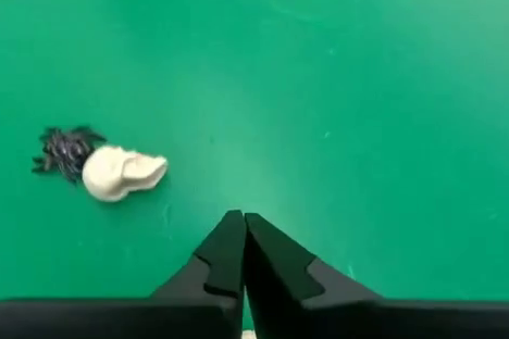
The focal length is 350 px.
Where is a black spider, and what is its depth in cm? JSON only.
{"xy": [62, 150], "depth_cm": 16.1}
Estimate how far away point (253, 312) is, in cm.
8.8
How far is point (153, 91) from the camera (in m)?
0.174
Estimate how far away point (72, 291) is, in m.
0.139
